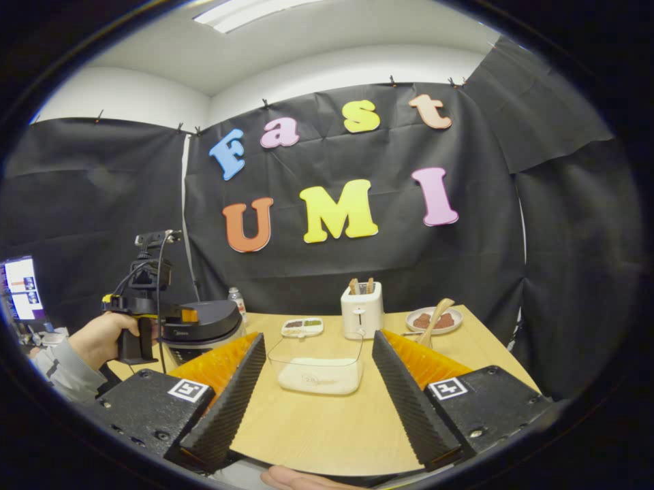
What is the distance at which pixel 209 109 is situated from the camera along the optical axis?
1.607 meters

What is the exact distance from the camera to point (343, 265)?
1015 mm

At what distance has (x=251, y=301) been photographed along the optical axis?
1.104 m

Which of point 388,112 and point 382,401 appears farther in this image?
point 388,112

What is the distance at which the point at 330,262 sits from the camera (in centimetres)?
103.1

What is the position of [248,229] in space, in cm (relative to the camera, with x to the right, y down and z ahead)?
(-42.1, -9.5, 112.6)

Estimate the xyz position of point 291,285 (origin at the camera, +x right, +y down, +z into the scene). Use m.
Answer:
(-0.173, 0.228, 1.064)

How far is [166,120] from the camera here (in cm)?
126.7

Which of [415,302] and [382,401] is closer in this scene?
[382,401]

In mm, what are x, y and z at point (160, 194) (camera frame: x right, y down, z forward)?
(-1006, -362, 1025)

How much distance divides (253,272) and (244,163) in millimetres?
714

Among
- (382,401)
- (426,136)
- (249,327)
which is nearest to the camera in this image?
(382,401)

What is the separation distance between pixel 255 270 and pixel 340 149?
2.762ft

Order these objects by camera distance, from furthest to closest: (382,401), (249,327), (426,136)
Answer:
(426,136) > (249,327) > (382,401)

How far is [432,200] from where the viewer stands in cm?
91.8

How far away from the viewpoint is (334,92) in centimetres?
101.4

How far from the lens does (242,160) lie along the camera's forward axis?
1.141m

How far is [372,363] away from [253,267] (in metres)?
0.828

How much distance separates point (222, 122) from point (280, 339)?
1.519 meters

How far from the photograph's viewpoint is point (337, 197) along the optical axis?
3.437 feet

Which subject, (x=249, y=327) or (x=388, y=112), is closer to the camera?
(x=249, y=327)

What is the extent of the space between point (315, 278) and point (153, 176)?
120.3 cm

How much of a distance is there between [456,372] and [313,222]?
3.318 feet
